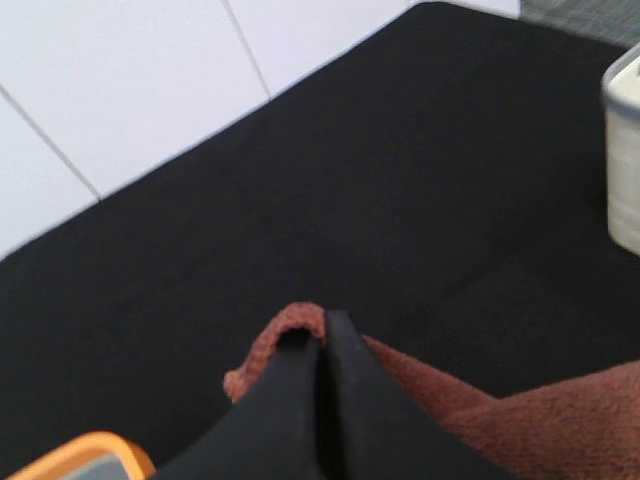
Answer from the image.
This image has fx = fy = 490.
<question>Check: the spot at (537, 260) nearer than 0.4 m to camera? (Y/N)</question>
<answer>N.</answer>
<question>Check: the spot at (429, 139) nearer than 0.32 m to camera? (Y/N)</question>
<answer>N.</answer>
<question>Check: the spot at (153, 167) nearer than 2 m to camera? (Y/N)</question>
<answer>Y.</answer>
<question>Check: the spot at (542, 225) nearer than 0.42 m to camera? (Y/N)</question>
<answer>N.</answer>
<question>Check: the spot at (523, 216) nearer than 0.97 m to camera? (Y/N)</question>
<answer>Y.</answer>
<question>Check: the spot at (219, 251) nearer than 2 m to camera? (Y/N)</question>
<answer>Y.</answer>
